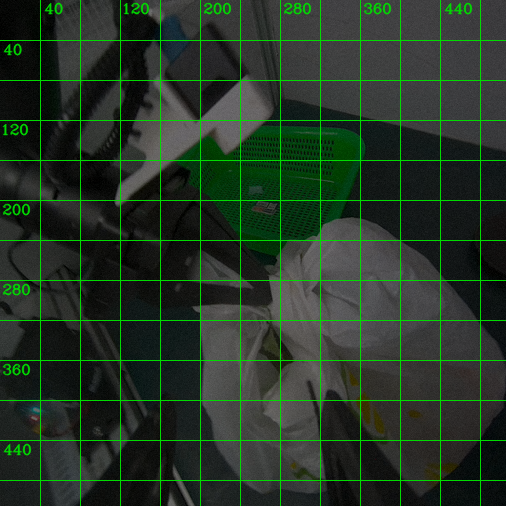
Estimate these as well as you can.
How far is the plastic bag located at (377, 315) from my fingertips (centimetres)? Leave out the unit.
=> 11.5
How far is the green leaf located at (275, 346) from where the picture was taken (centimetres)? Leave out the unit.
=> 19.7
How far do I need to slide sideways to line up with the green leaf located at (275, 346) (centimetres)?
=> 2.0 to the right
